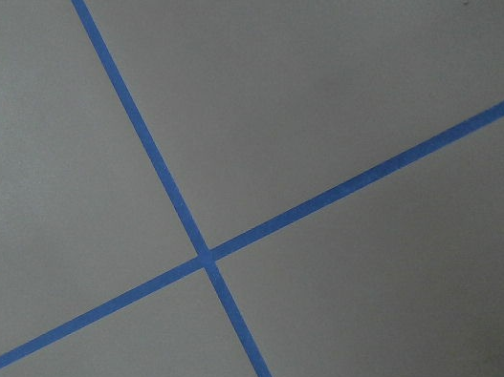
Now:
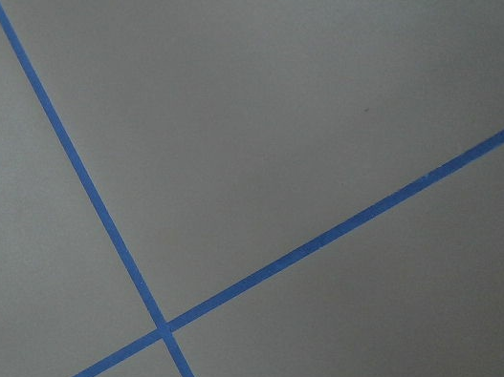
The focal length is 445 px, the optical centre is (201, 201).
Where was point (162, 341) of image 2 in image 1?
[203, 270]
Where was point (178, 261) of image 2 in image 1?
[225, 180]
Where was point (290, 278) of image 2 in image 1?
[358, 204]
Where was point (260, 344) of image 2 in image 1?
[318, 277]
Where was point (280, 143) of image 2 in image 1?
[356, 43]
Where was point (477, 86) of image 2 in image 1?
out of view
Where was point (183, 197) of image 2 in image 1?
[234, 105]
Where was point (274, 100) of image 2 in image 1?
out of view
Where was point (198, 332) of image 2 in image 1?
[246, 262]
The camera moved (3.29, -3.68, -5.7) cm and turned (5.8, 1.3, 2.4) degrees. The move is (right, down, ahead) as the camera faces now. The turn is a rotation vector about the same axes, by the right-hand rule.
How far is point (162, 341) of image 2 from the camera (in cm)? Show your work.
Same point in image 1: (203, 270)
Lens distortion: small
With the camera's turn undone = (203, 270) rotated by (-5.8, -1.3, -2.4) degrees = (197, 317)
Shift in x = 197 - 162 = 35 px
Pixels from centre = 197 - 201 = -4 px
Depth = (focal length * move right - pixels from centre * move ahead) / shift = (445 * 3.29 - (-4) * (-5.7)) / 35 = (1464.05 - 22.8) / 35 = 1441.25 / 35 = 41.2 cm
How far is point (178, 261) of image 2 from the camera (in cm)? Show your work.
Same point in image 1: (225, 180)
Lens distortion: small
With the camera's turn undone = (225, 180) rotated by (-5.8, -1.3, -2.4) degrees = (215, 224)
Shift in x = 215 - 178 = 37 px
Pixels from centre = 215 - 201 = 14 px
Depth = (focal length * move right - pixels from centre * move ahead) / shift = (445 * 3.29 - 14 * (-5.7)) / 37 = (1464.05 - (-79.8)) / 37 = 1543.85 / 37 = 41.7 cm
